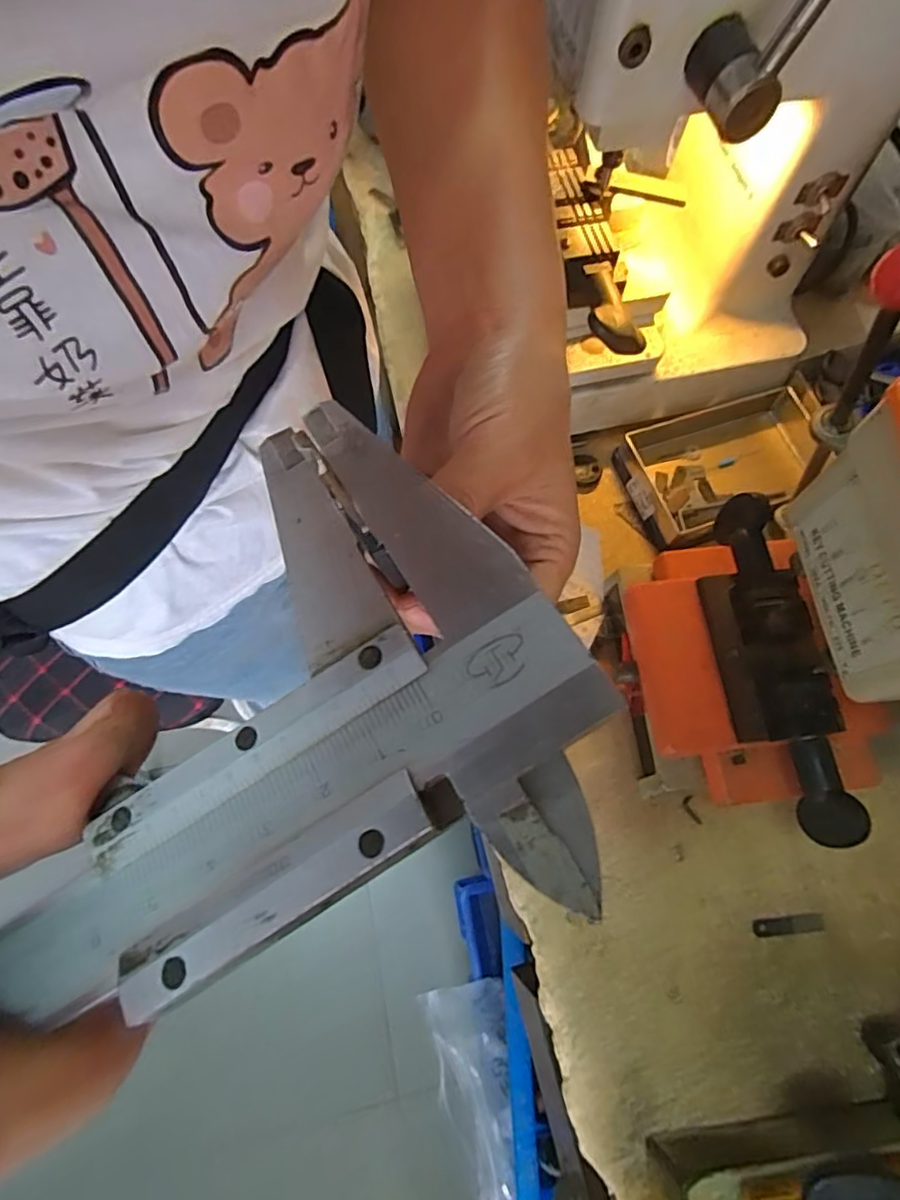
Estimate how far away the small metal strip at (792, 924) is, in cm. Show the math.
Endpoints: (752, 930), (824, 921)
True span ≈ 4.7 cm
Apparent span = sqrt((824 - 752)^2 + (930 - 921)^2) = 73 px
Focal length ≈ 600 px
Depth = focal length * true span / apparent span = 600 * 4.7 / 73 = 38.6 cm
